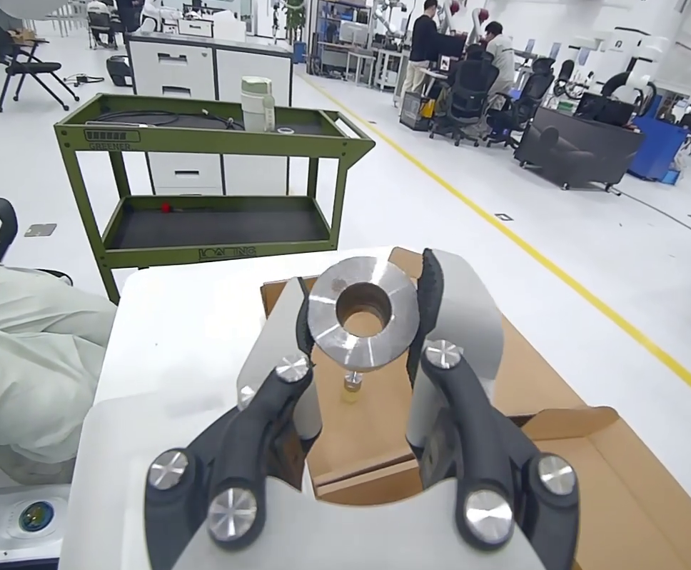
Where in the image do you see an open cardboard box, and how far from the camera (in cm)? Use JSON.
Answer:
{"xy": [617, 561], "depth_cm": 29.9}

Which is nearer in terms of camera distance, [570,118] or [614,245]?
[614,245]

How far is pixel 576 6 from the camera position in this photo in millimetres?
5507

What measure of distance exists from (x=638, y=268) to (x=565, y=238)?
1.736 ft

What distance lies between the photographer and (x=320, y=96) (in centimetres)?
496.1

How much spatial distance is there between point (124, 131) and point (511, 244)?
2107 mm

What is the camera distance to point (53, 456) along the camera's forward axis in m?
0.55

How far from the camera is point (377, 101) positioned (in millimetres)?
5441

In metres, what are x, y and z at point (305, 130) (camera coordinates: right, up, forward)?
(-0.131, 0.484, 1.073)

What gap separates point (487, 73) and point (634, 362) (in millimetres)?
3819

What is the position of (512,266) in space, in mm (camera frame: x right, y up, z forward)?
(982, 107, 1945)

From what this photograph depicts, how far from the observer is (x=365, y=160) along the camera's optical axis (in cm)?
312.8

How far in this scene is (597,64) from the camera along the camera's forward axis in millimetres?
3334

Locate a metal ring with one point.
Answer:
(330, 334)

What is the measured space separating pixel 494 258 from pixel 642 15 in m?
6.51

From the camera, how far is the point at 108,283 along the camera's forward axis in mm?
943

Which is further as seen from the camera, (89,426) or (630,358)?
(630,358)

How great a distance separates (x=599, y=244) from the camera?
7.799ft

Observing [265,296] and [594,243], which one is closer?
[265,296]

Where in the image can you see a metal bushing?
(358,348)
